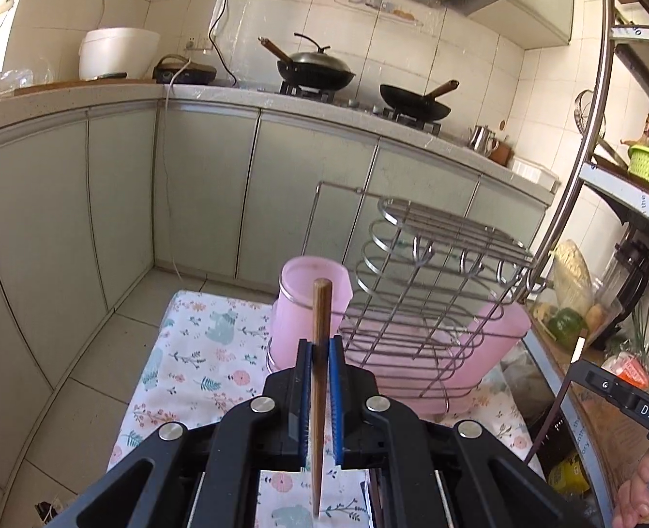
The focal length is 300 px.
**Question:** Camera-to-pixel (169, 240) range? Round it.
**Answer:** 107 cm

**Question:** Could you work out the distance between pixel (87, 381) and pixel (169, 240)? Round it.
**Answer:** 63 cm

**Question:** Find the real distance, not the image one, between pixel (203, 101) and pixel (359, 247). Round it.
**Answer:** 74 cm

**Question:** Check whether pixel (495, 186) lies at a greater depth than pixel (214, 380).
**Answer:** yes

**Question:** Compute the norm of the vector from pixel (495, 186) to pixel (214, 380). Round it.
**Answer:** 107 cm

